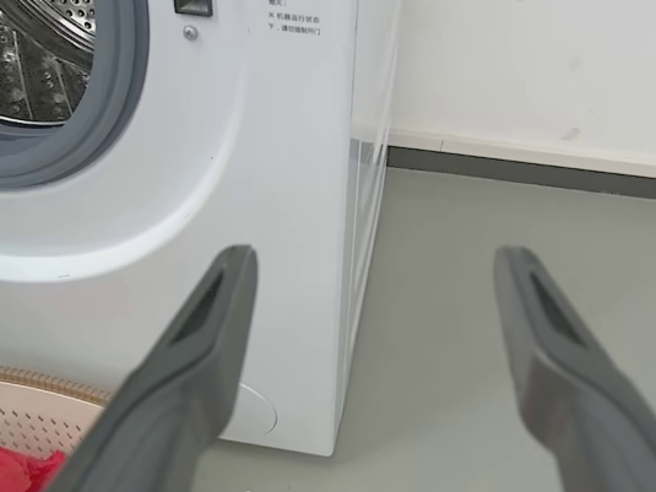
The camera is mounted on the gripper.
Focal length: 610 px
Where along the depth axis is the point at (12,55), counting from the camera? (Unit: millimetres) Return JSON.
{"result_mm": 765}

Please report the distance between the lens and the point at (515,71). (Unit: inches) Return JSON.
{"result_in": 36.7}

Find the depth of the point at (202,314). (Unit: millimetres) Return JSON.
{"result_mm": 96}

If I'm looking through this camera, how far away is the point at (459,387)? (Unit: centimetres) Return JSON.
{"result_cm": 72.6}

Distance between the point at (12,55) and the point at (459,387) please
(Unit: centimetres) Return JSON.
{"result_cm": 68.6}

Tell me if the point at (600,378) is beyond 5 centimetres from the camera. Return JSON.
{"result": true}

